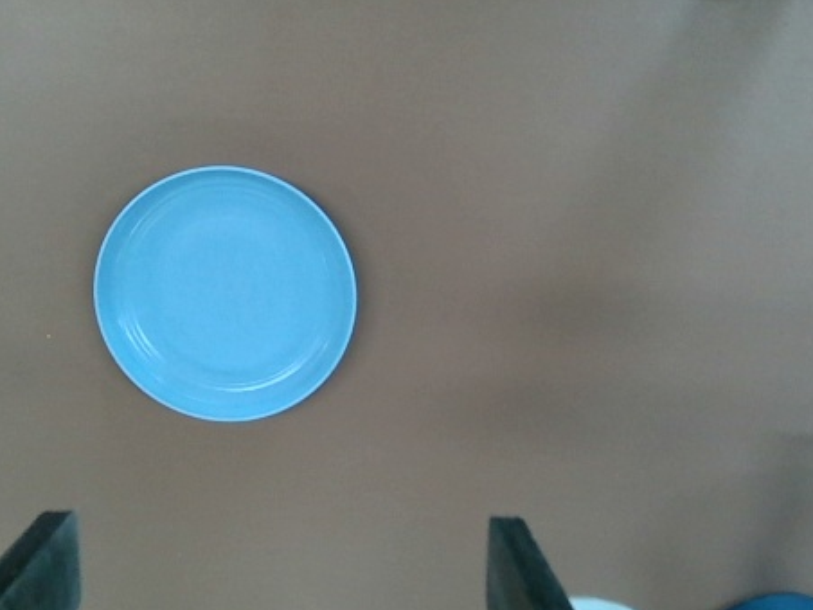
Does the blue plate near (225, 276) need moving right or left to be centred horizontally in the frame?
Right
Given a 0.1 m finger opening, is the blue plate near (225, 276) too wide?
Yes
